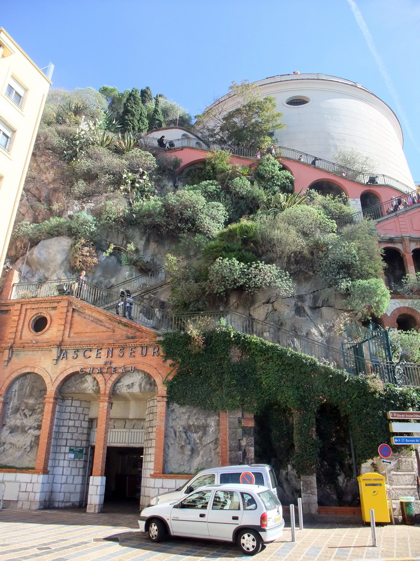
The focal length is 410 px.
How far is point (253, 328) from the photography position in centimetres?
1578

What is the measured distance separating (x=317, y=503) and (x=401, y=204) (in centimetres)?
1977

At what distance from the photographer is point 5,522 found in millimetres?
11312

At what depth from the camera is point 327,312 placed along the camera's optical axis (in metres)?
17.8

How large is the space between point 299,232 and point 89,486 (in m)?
13.7

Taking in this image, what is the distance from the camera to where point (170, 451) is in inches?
544

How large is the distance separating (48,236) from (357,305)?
15.4 m

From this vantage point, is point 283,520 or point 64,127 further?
point 64,127

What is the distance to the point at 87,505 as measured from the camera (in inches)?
571

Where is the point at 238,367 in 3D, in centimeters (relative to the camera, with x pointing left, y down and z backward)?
(-98, 296, -1402)

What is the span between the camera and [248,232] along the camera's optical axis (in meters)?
19.1

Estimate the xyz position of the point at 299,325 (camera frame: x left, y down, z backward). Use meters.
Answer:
(-3.66, 1.83, -16.84)

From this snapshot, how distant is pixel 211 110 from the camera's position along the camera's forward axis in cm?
3334

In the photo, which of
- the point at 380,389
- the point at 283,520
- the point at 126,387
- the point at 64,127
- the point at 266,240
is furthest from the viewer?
the point at 64,127

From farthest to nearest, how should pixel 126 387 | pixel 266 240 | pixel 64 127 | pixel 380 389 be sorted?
pixel 64 127
pixel 266 240
pixel 126 387
pixel 380 389

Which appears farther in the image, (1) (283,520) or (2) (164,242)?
(2) (164,242)

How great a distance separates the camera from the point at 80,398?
52.8 feet

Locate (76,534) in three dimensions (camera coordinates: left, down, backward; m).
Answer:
(3.20, 6.06, -9.83)

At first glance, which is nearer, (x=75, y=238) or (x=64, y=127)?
(x=75, y=238)

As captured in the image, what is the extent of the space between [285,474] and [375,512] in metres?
3.07

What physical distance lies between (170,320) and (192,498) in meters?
8.63

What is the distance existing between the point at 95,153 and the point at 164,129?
35.0ft

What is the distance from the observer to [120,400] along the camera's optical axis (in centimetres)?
1614
